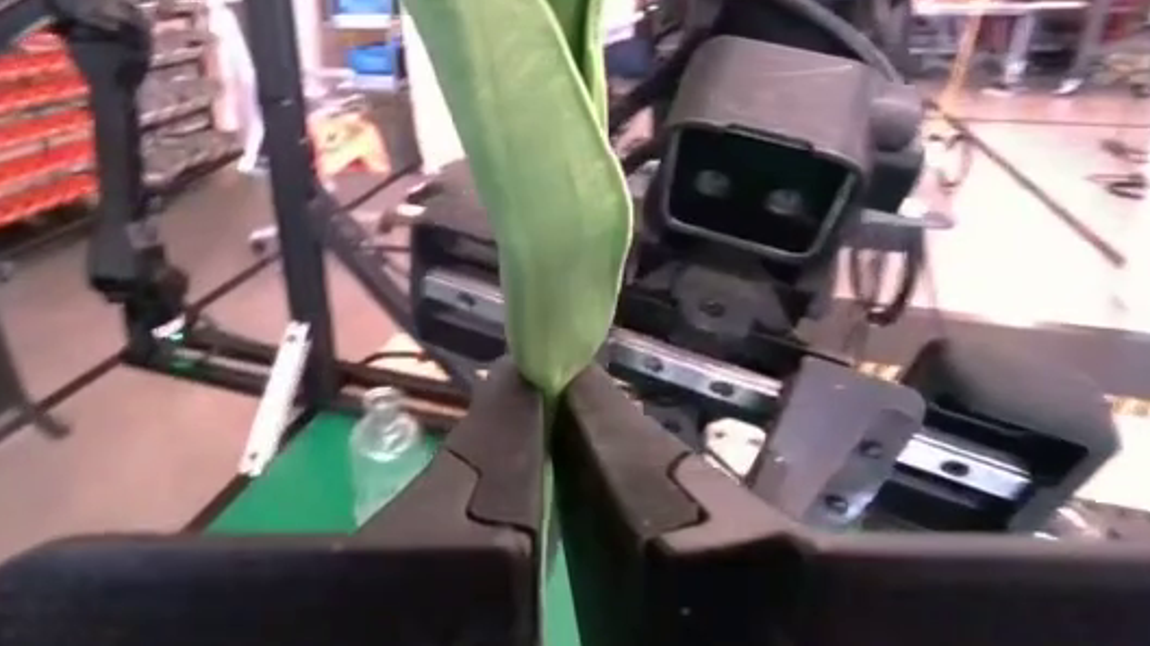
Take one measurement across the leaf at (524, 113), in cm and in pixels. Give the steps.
Real size ≈ 1.7 cm
Endpoints: (458, 136), (588, 91)
Size in pixels = √((588 − 458)² + (136 − 91)²) = 138 px
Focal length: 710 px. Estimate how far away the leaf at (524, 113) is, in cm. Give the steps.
Distance = focal length × real size / size in pixels = 710 × 1.7 / 138 = 8.7 cm
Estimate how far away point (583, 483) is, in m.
0.078
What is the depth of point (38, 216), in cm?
340.4
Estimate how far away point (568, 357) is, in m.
0.096
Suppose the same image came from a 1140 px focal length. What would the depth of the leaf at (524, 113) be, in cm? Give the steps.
Distance = focal length × real size / size in pixels = 1140 × 1.7 / 138 = 14.0 cm
